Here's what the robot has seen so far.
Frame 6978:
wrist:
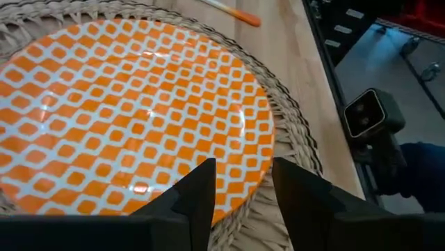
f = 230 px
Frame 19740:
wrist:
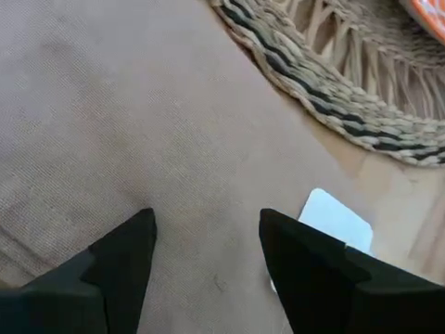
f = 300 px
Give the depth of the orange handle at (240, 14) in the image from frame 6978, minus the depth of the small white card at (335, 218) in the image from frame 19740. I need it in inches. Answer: 8.3 inches
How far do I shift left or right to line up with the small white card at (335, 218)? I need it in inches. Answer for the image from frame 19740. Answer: 2.6 inches to the right
